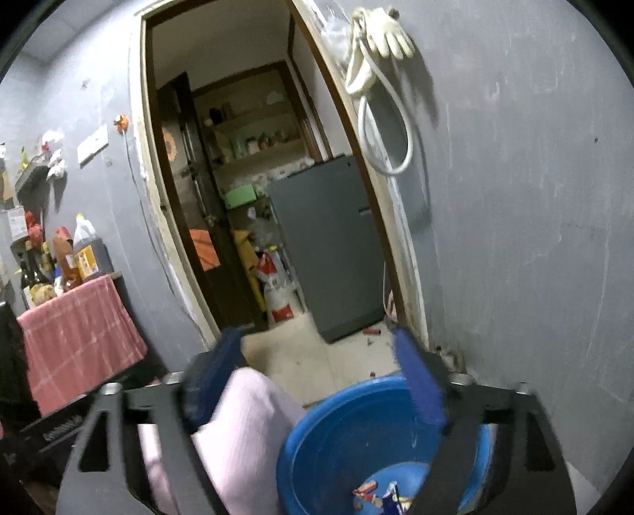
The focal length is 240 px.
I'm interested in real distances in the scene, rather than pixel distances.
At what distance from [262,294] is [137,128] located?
1349 millimetres

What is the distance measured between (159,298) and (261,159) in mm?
1515

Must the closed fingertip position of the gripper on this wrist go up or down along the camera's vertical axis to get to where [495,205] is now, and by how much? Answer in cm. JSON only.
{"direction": "up", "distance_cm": 17.2}

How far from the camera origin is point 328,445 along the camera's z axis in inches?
12.52

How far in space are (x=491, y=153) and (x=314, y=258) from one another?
2.774 feet

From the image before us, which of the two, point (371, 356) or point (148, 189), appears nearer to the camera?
point (148, 189)

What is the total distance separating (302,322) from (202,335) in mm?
908

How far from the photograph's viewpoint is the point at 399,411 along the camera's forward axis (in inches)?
13.28

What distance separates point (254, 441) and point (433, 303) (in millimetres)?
788

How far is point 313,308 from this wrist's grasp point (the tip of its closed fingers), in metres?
1.044

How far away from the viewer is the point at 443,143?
1.715ft

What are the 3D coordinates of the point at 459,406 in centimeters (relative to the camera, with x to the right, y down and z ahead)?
(5.1, 5.0, 6.4)

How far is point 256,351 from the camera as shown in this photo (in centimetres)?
140.0

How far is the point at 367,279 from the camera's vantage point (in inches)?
46.10

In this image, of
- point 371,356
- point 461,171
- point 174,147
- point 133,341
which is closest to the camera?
point 461,171

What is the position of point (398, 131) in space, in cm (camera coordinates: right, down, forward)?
(26.9, -42.7, 66.9)

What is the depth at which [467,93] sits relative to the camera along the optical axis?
352mm

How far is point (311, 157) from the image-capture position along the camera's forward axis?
6.055 feet

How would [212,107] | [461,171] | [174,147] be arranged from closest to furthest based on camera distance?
[461,171]
[174,147]
[212,107]

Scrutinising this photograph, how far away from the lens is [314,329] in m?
1.435

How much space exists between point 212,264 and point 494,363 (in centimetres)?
155.3

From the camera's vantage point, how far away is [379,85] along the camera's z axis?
0.578 meters

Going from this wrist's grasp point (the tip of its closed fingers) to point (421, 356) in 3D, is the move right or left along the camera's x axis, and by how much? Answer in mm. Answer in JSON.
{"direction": "right", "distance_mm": 46}

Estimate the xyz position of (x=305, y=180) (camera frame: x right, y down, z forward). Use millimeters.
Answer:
(-42, -370, 1038)

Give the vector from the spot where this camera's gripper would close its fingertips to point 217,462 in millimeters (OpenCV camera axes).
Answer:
(-99, 163, 41)

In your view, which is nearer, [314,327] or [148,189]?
[148,189]

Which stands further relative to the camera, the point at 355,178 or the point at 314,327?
the point at 314,327
